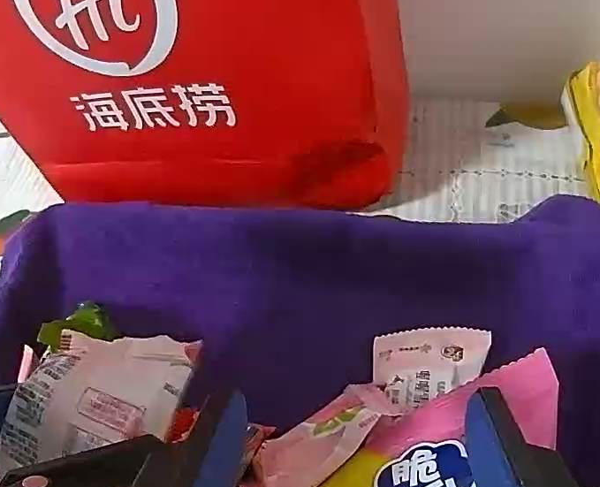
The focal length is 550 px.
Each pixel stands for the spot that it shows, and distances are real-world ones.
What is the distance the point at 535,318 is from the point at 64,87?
0.256 meters

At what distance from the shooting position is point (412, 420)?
0.187 m

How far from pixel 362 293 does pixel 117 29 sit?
0.166 m

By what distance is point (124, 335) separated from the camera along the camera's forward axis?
0.285 meters

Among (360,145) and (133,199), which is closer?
(360,145)

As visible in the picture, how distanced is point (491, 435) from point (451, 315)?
0.476ft

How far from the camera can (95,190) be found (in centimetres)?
32.3

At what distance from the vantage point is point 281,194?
0.948 ft

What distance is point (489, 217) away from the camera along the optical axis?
28.5 cm

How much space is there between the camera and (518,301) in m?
0.228

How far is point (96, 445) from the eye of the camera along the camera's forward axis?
15.2cm

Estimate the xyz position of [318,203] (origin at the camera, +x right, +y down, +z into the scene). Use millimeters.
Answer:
(10, -21, 293)

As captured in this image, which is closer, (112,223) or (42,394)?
(42,394)

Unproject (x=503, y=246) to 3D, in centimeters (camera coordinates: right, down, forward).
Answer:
(9.1, 0.1, 23.3)

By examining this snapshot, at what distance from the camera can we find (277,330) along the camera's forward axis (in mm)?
263

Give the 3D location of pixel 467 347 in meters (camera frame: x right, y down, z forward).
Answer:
(0.071, 0.045, 0.222)

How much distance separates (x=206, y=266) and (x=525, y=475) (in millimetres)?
220

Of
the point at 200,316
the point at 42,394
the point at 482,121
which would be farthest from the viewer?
the point at 482,121

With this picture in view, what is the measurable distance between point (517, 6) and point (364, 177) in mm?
150

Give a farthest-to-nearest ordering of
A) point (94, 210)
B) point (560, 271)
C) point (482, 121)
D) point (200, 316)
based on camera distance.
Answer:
point (482, 121), point (94, 210), point (200, 316), point (560, 271)

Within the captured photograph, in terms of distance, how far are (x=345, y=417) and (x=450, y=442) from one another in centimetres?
3.9

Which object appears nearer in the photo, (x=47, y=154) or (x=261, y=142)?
(x=261, y=142)

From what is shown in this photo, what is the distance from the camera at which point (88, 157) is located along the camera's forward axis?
304mm
